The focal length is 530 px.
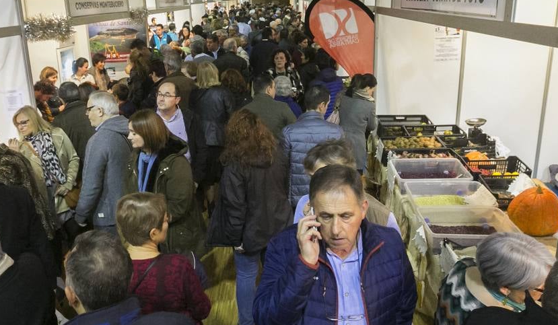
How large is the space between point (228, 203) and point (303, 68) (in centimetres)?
414

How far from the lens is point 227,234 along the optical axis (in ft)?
11.5

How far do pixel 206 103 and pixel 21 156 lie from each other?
2.14 m

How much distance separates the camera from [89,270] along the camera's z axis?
5.41 ft

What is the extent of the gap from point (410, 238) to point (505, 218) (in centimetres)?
75

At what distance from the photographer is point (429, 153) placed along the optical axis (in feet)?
16.0

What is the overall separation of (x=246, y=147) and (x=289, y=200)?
65 cm

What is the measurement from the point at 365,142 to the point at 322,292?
410 centimetres

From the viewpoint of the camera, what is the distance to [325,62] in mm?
7459

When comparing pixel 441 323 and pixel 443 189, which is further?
pixel 443 189

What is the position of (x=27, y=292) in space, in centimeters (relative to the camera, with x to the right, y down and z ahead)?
(-103, 53, 205)

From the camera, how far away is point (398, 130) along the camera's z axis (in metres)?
5.74

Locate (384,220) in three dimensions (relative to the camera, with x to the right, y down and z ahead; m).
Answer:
(0.54, 0.31, 2.81)

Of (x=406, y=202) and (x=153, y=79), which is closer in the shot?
(x=406, y=202)

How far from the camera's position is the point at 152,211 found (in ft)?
7.56

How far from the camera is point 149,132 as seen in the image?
3.53 meters

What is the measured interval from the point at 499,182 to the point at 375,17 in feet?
8.16

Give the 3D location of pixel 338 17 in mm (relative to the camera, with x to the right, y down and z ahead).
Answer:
(582, -1467, 5600)

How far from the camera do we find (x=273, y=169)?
346 centimetres

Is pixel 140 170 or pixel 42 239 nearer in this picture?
pixel 42 239

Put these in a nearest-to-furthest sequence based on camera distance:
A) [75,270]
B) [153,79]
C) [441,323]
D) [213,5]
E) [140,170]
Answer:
[75,270], [441,323], [140,170], [153,79], [213,5]

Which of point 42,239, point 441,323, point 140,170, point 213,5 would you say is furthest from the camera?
point 213,5

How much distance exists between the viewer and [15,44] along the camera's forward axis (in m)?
4.22
